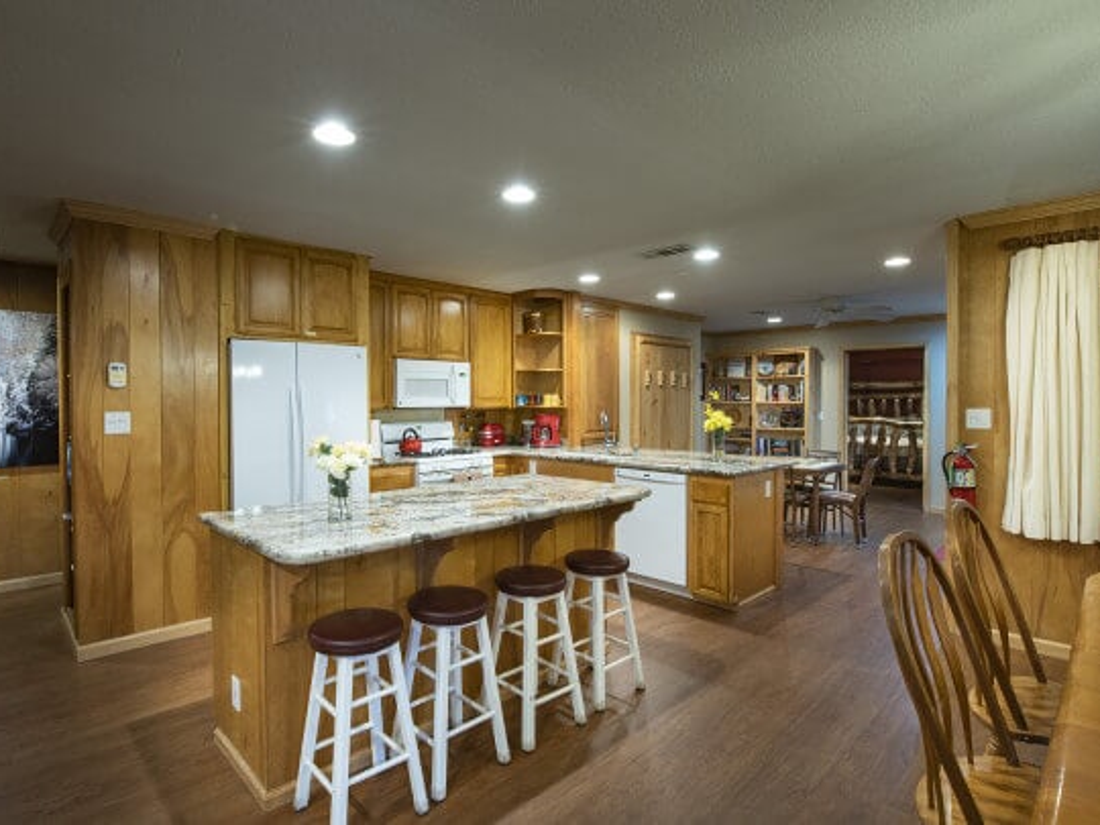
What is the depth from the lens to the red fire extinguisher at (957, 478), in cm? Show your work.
Opposite edges: (960, 442), (960, 500)
Real size across the view ≈ 31.7 cm
Size in the image = 500 − 442 = 58 px
Focal length ≈ 620 px
Distance = focal length × real size ÷ size in the image = 620 × 31.7 ÷ 58 = 338.9 cm
